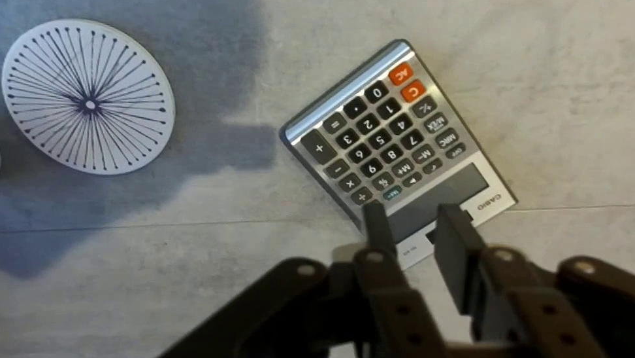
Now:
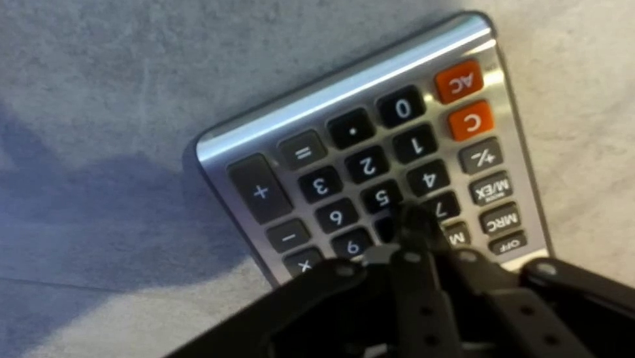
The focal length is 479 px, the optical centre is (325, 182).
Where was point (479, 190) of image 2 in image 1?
[429, 125]
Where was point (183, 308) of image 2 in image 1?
[294, 226]
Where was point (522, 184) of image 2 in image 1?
[452, 117]
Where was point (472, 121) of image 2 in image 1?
[413, 91]
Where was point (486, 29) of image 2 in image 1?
[407, 47]
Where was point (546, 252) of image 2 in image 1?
[481, 154]
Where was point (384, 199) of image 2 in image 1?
[381, 141]
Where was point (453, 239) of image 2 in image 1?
[425, 155]
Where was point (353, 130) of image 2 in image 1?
[356, 108]
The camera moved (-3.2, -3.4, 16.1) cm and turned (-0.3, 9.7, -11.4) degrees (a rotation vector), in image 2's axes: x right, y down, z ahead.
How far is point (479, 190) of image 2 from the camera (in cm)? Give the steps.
In image 1: (429, 125)
Lens distortion: small
With the camera's turn undone = (429, 125) rotated by (0.3, -9.7, 11.4) degrees = (356, 137)
Parallax in x = 356 - 479 = -123 px
Pixels from centre = 356 - 325 = 31 px
Depth = (focal length * move right - pixels from centre * move ahead) / parallax = (479 * (-3.2) - 31 * 16.1) / (-123) = (-1532.8 - 499.1) / (-123) = -2031.9 / (-123) = 16.5 cm
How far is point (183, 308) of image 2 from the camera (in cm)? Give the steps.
In image 1: (294, 226)
Lens distortion: small
With the camera's turn undone = (294, 226) rotated by (0.3, -9.7, 11.4) degrees = (203, 209)
Parallax in y = 209 - 308 = -99 px
Pixels from centre = 209 - 182 = 27 px
Depth = (focal length * move down - pixels from centre * move ahead) / parallax = (479 * (-3.4) - 27 * 16.1) / (-99) = (-1628.6 - 434.7) / (-99) = -2063.3 / (-99) = 20.8 cm
